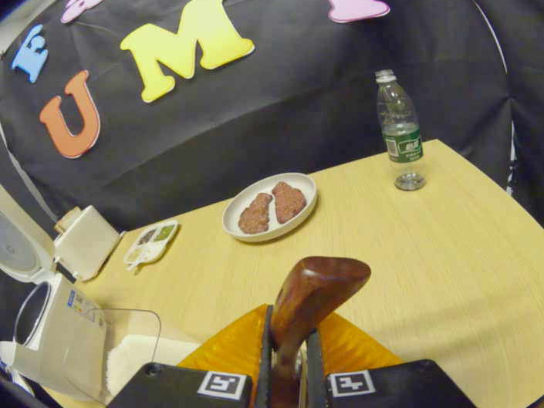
Along the camera's viewing axis, the spot at pixel (x=124, y=143) is 677 mm out.
Along the camera's viewing axis, the spot at pixel (x=327, y=83) is 556 mm out.
Along the camera's viewing axis, the spot at pixel (x=177, y=89) is 596 mm out.
Along the camera's viewing axis, the spot at pixel (x=163, y=140) is 673 mm out.
